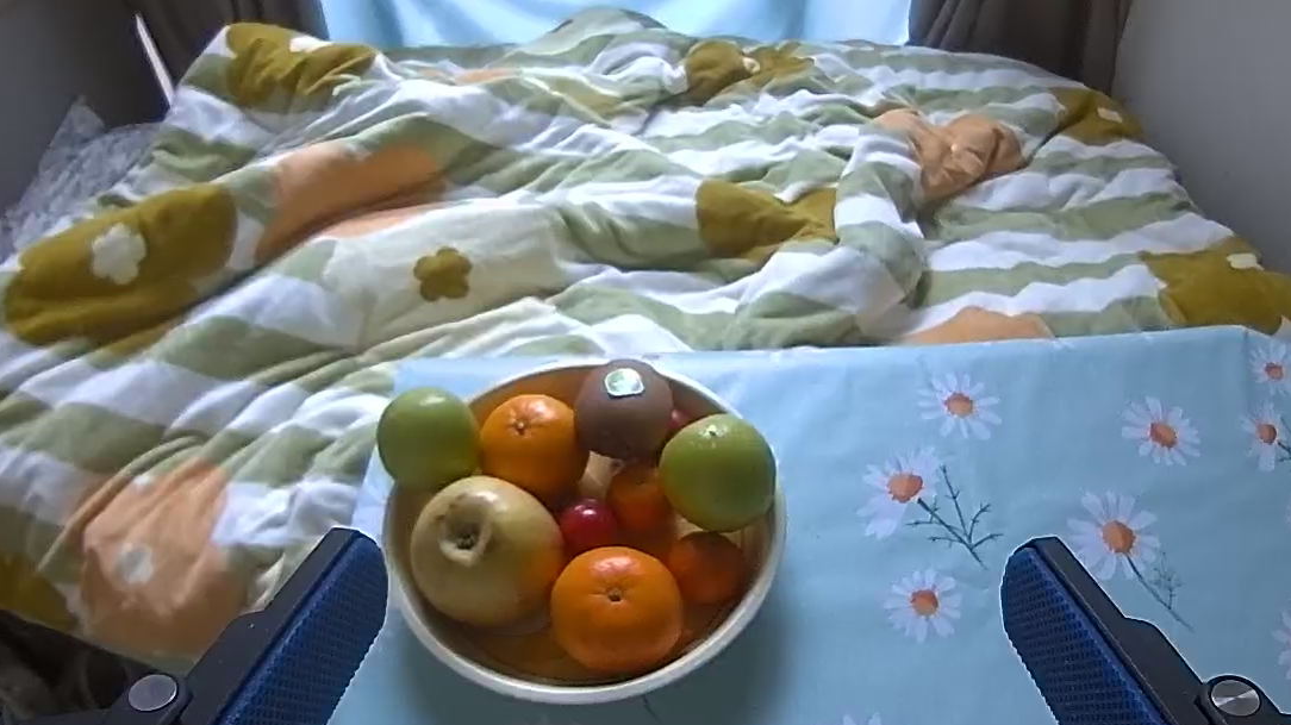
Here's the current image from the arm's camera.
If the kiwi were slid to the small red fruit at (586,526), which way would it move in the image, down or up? Down
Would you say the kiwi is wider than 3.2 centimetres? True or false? True
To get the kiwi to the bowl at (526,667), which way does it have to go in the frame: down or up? Down
